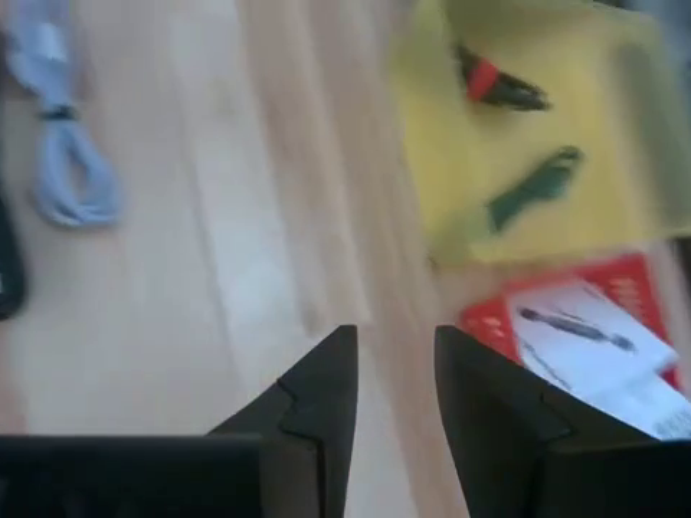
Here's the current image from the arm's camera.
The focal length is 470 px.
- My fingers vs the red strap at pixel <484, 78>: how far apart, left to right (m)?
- right by 0.085 m
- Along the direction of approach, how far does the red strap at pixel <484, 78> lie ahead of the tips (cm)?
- approximately 26.9 cm
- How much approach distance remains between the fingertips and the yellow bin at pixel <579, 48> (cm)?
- approximately 36.5 cm
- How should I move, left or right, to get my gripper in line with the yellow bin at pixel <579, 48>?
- right
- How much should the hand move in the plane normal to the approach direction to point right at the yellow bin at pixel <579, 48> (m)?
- right by 0.193 m; up by 0.089 m
